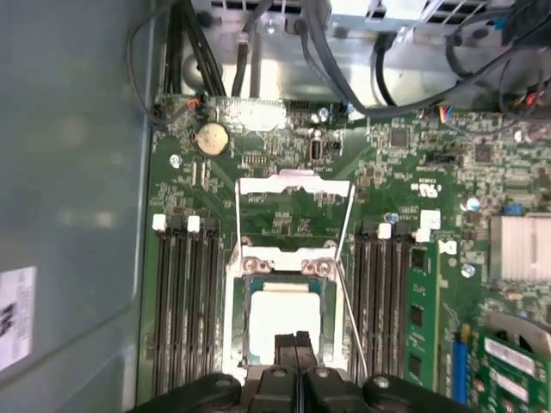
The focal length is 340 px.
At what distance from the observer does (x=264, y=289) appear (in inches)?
8.35

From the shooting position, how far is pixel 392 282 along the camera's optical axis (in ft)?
0.713

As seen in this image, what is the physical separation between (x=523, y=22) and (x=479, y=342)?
17.6 cm

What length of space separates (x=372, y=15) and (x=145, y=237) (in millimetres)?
175

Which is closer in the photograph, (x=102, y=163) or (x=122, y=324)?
(x=102, y=163)

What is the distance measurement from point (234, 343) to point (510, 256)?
7.24 inches

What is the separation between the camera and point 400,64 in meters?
0.243

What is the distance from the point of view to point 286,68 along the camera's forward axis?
0.789ft

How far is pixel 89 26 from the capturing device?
14.1 cm

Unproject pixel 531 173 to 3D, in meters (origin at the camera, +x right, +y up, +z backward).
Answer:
(0.175, 0.025, -0.229)

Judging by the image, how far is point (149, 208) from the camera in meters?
0.218

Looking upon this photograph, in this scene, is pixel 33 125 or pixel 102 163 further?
pixel 102 163

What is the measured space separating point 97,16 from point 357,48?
0.170 m

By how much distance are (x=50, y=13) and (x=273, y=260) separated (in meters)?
0.158

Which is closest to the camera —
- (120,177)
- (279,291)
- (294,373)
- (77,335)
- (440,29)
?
(294,373)

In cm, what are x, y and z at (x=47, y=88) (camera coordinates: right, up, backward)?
(-7.7, 4.2, -11.5)

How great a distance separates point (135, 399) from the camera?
0.212 metres

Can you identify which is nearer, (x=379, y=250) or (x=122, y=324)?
(x=122, y=324)

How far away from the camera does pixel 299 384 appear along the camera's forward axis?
0.367 feet

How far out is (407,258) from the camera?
0.215m

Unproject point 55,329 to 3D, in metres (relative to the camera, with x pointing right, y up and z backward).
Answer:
(-0.083, -0.046, -0.128)

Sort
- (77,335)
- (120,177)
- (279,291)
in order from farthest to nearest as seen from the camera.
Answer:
(279,291), (120,177), (77,335)

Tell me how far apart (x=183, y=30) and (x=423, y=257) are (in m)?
0.220
